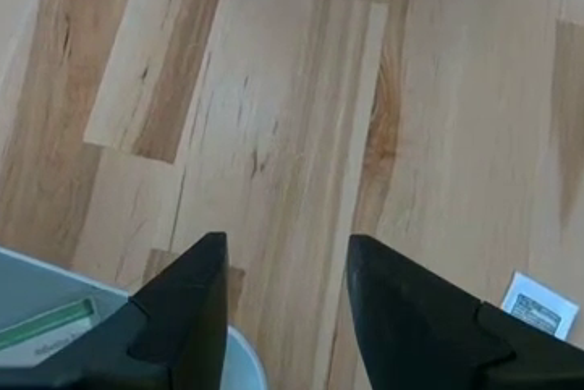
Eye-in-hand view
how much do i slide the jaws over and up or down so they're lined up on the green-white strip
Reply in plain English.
3.3 in to the left and 3.0 in down, roughly.
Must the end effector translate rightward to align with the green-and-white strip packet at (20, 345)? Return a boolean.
false
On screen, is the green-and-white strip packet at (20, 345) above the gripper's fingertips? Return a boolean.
False.
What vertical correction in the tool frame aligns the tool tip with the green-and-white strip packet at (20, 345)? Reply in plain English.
Should be 3.4 in down.
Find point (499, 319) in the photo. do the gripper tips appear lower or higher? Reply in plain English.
In the photo, the gripper tips appear higher than point (499, 319).
